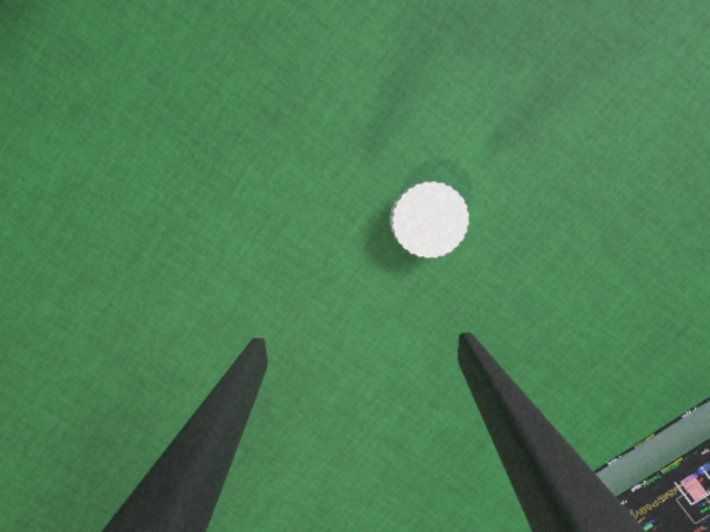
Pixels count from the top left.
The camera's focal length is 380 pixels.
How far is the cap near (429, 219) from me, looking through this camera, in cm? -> approx. 21.5 cm
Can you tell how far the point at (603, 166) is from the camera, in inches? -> approx. 9.2 in
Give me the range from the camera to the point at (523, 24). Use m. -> approx. 0.219 m
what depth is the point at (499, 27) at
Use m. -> approx. 0.220 m
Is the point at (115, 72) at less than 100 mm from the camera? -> no
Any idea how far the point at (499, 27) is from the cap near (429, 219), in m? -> approx. 0.121 m
